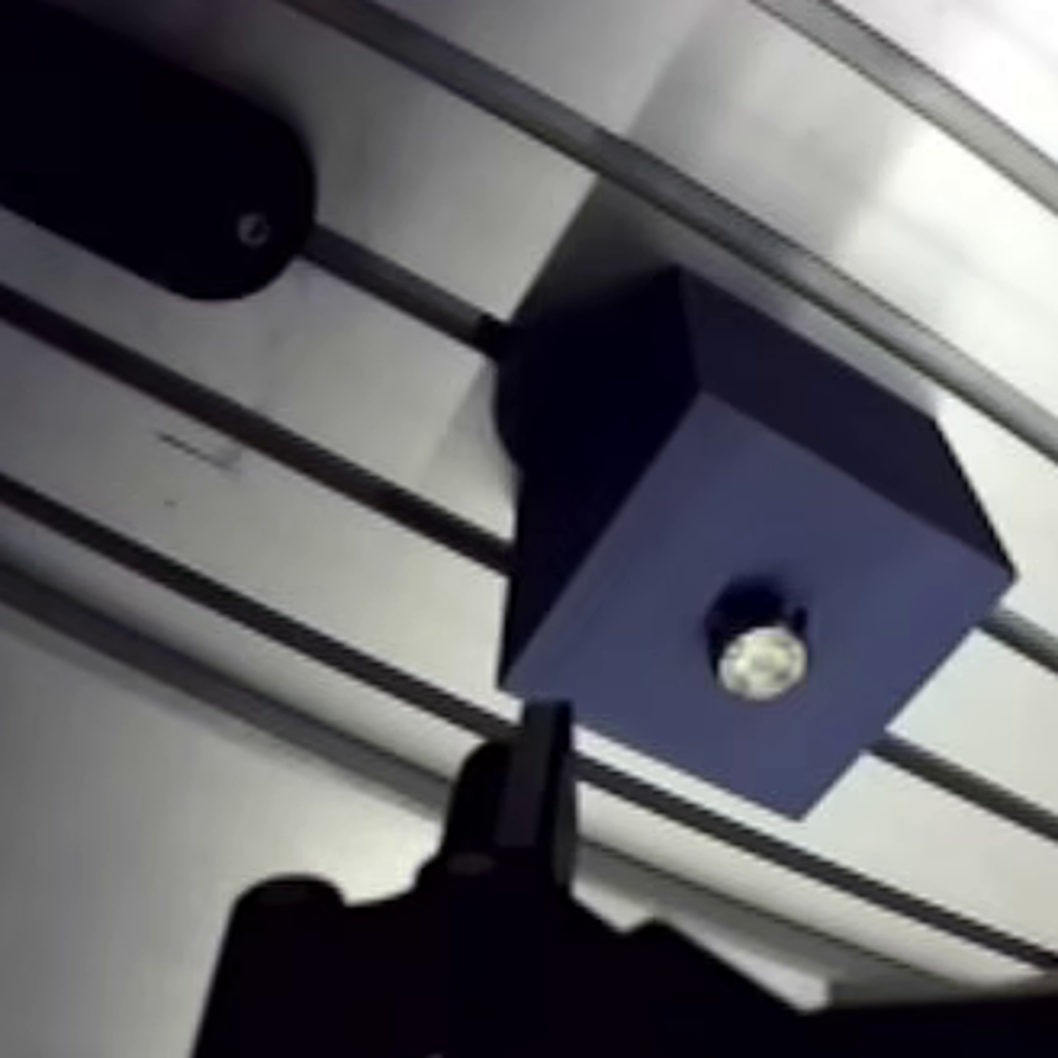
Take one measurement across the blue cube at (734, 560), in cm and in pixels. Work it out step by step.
Physical size: about 11.1 cm
Endpoints: (501, 425), (932, 675)
Size in the image = sqrt((932 - 501)^2 + (675 - 425)^2) = 498 px
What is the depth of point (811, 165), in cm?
25.7
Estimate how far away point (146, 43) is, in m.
0.23
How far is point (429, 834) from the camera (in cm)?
34.6
